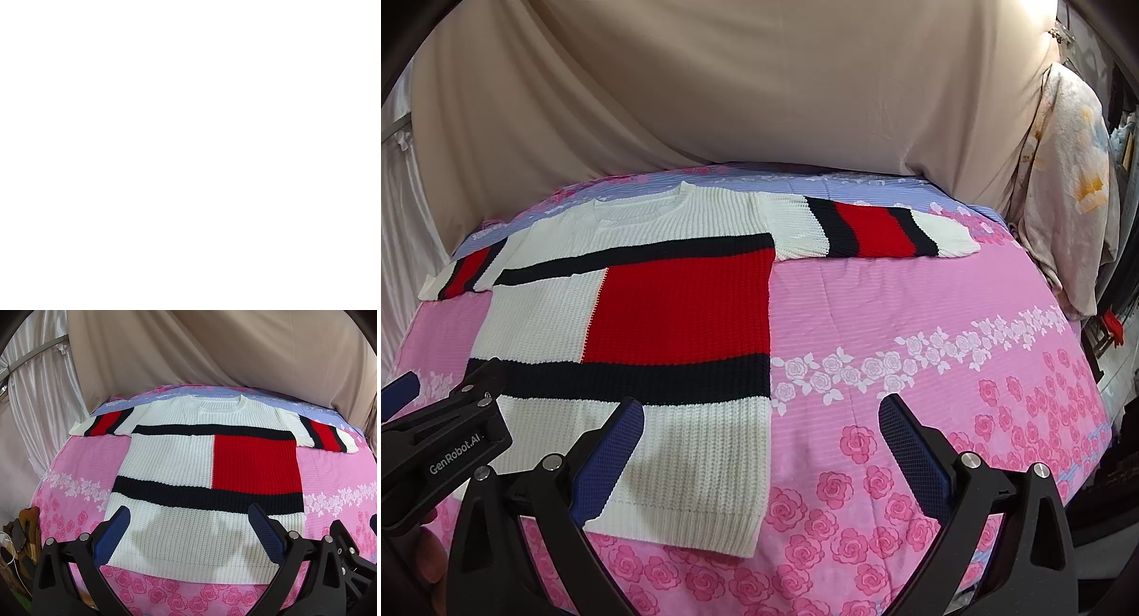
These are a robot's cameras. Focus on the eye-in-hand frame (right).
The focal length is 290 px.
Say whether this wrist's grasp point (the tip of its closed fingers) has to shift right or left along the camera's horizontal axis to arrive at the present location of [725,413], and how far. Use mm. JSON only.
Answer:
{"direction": "left", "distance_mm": 32}

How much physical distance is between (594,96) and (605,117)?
0.192 feet

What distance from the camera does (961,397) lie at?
263mm

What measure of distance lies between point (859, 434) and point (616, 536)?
0.778 ft

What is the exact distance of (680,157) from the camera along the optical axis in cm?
57.7

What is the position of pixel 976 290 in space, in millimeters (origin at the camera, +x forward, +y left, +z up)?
(372, -341, 44)

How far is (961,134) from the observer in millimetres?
410

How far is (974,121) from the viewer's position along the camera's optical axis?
37.1 centimetres

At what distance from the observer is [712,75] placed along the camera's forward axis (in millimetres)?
372

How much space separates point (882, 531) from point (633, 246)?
18.14 inches

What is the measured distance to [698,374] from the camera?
0.274 m

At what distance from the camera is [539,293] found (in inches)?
13.05

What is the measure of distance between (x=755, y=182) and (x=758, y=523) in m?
0.555

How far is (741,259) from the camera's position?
374 millimetres

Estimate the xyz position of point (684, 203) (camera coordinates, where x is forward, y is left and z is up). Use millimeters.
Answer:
(465, 129, 198)

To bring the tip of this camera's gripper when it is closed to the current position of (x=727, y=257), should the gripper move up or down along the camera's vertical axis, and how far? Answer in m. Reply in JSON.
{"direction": "up", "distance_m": 0.116}

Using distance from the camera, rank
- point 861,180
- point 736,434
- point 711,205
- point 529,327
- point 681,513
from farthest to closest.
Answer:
point 861,180, point 711,205, point 529,327, point 736,434, point 681,513

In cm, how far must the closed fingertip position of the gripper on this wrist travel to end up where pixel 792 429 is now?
14.1

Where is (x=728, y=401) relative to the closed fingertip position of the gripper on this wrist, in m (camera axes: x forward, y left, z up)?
(0.129, 0.030, -0.038)

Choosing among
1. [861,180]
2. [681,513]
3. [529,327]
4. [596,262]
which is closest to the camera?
[681,513]

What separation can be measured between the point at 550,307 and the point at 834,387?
362 millimetres

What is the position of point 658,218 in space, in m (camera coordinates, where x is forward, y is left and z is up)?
(0.439, 0.165, 0.163)

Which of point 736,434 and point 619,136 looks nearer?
point 736,434

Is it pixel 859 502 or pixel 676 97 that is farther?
pixel 676 97

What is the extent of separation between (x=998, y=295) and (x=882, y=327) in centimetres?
26.2

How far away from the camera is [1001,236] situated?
481mm

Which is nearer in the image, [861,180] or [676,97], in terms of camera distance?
[676,97]
